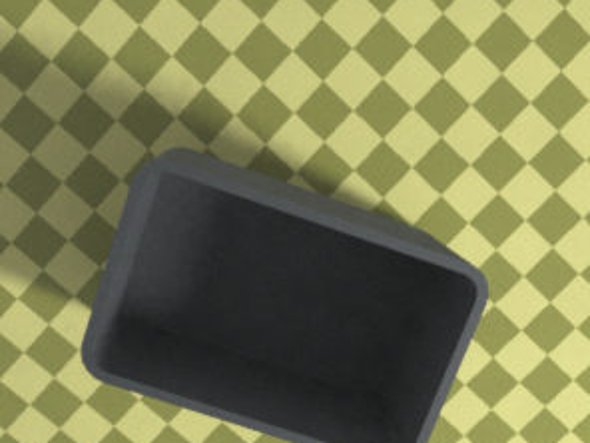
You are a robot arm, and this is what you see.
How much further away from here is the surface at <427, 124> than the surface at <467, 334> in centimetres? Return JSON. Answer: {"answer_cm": 7.4}
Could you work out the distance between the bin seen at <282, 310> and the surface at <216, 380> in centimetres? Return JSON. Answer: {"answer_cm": 6.4}
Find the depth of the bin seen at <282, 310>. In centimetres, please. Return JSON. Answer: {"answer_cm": 41.3}
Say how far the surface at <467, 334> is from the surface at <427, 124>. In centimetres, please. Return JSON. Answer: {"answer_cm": 12.0}
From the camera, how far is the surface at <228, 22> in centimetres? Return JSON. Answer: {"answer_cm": 39.4}
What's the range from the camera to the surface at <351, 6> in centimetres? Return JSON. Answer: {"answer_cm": 39.6}
